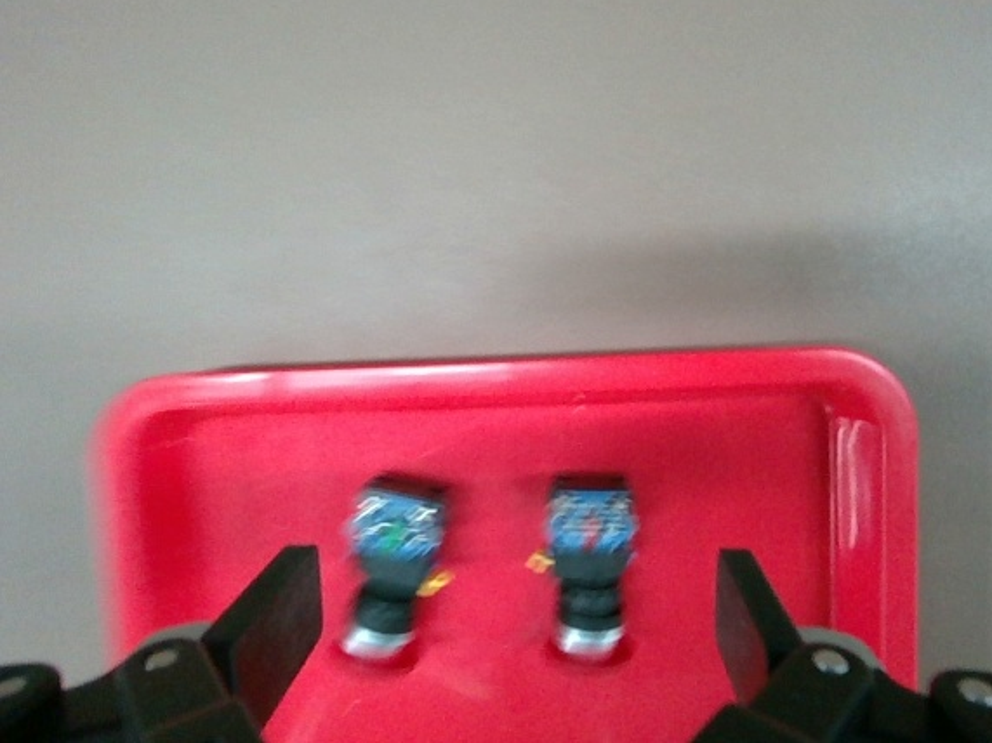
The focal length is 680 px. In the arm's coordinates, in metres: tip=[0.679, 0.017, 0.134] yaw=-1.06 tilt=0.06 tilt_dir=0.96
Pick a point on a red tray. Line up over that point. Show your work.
Red tray: pixel (773, 452)
Going straight down, the gripper lands at: (546, 463)
Gap right in the picture ≈ 0.100 m
Gap up in the picture ≈ 0.003 m
Picture right, in the arm's axes = (cos(yaw), sin(yaw)) = (cos(-1.06), sin(-1.06)) = (0.489, -0.872)
Picture up, in the arm's axes = (-sin(yaw), cos(yaw)) = (0.872, 0.489)
Move = gap right × picture right + gap up × picture up = 0.100 × (0.489, -0.872) + 0.003 × (0.872, 0.489) = (0.052, -0.086) m
New position = tip + move = (0.679, 0.017) + (0.052, -0.086) = (0.731, -0.069) m
Length of the move = √(0.052² + (-0.086)²) = 0.100 m
Lined up already (within 0.02 m)? 0.100 ≥ 0.02, so no
